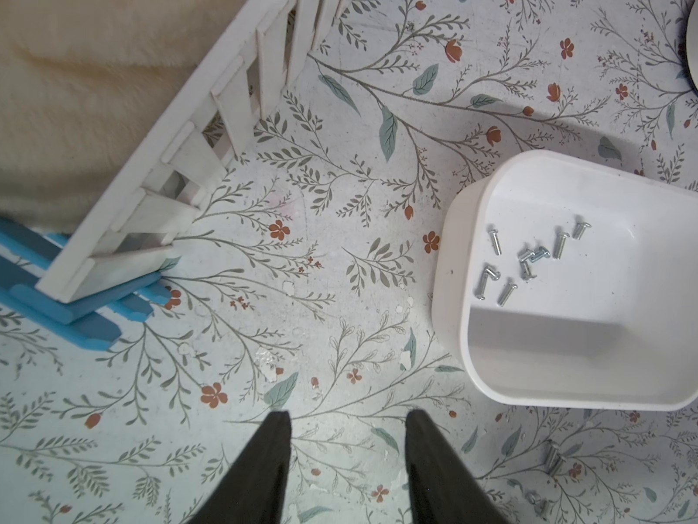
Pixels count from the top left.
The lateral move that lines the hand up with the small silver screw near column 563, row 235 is 19.4 cm right.
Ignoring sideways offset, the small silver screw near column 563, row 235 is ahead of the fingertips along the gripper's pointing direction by 18.9 cm.
